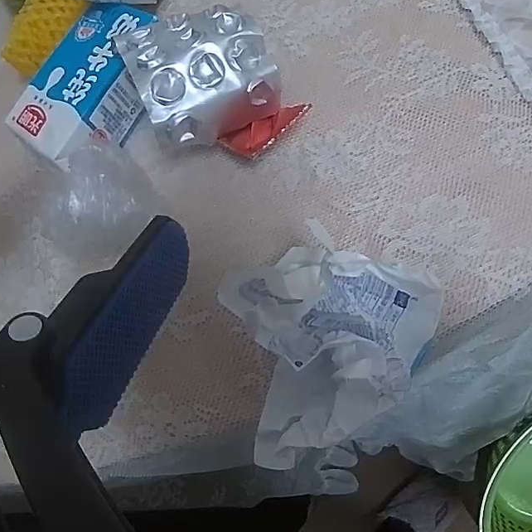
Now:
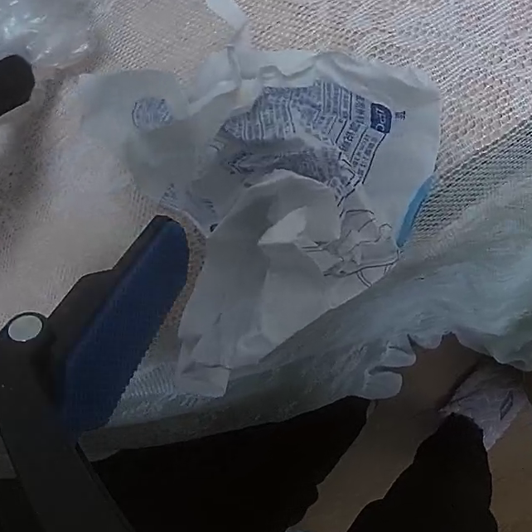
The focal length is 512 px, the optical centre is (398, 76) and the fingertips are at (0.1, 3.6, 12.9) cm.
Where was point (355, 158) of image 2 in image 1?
[384, 323]
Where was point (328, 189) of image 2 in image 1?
[379, 346]
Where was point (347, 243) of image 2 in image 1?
[388, 377]
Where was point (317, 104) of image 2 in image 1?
[360, 287]
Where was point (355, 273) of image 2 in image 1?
[389, 394]
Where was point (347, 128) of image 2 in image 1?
[379, 303]
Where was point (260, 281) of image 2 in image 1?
[332, 397]
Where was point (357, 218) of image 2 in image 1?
[393, 363]
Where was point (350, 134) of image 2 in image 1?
[380, 307]
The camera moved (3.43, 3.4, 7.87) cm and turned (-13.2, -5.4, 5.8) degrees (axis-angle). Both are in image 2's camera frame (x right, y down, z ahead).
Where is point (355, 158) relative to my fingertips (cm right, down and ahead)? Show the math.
Same point in image 1: (384, 323)
Lens distortion: noticeable, but triangulation still works here
Corrected for the turn = (384, 323) rotated by (13.2, 5.4, -5.8) degrees = (449, 189)
Disparity in x = 449 - 355 = 94 px
Pixels from centre = 449 - 398 = 51 px
Depth = (focal length * move right - pixels from centre * move ahead) / disparity = (512 * 3.43 - 51 * 7.87) / 94 = (1756.16 - 401.37) / 94 = 1354.79 / 94 = 14.4 cm
Right of the camera = (x - centre x) * depth / focal length = (355 - 398) * 14.4 / 512 = -1.2 cm
Down from the camera = (y - centre y) * depth / focal length = (158 - 76) * 14.4 / 512 = 2.3 cm
From the fingertips = (right, down, depth) - fingertips = (-1.2, 2.3, 14.4) - (0.1, 3.6, 12.9) = (-1.3, -1.3, 1.5) cm
Between the fingers? no
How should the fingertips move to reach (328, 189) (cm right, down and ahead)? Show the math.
Same point in image 1: (379, 346)
Lens distortion: noticeable, but triangulation still works here
Corrected for the turn = (379, 346) rotated by (13.2, 5.4, -5.8) degrees = (446, 208)
Disparity in x = 446 - 328 = 118 px
Pixels from centre = 446 - 398 = 48 px
Depth = (focal length * move right - pixels from centre * move ahead) / disparity = (512 * 3.43 - 48 * 7.87) / 118 = (1756.16 - 377.76) / 118 = 1378.4 / 118 = 11.7 cm
Right of the camera = (x - centre x) * depth / focal length = (328 - 398) * 11.7 / 512 = -1.6 cm
Down from the camera = (y - centre y) * depth / focal length = (189 - 76) * 11.7 / 512 = 2.6 cm
From the fingertips = (right, down, depth) - fingertips = (-1.6, 2.6, 11.7) - (0.1, 3.6, 12.9) = (-1.7, -1.0, -1.2) cm
Between the fingers? maybe
